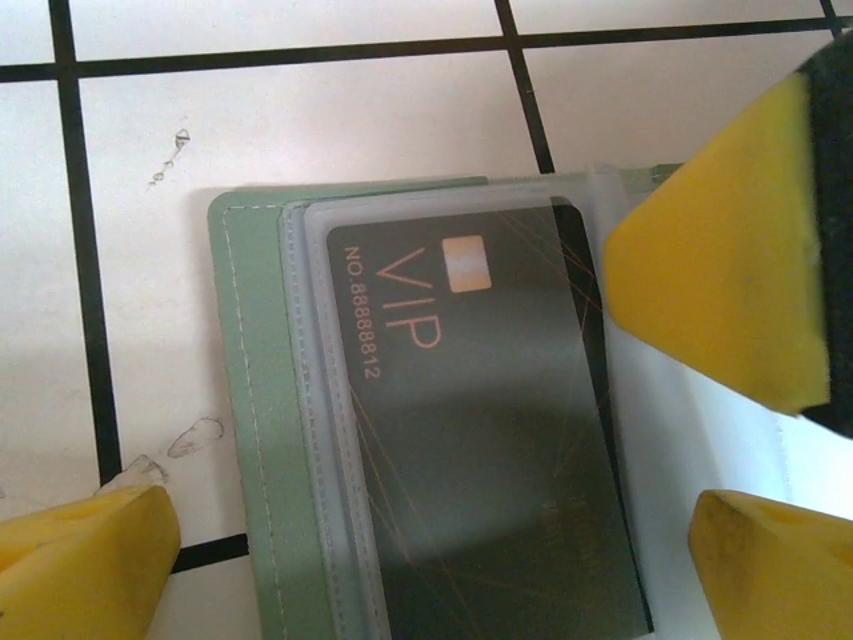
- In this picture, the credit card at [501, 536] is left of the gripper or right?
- Right
